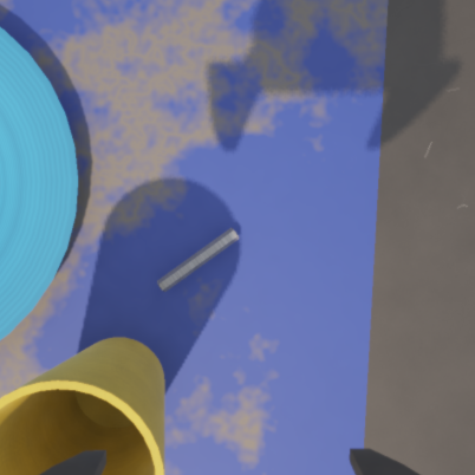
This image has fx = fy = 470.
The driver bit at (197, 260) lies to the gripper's left.
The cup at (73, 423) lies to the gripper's left.
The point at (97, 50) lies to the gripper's left.
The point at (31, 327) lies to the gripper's left.
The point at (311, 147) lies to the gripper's right.
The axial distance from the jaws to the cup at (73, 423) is 12 cm.
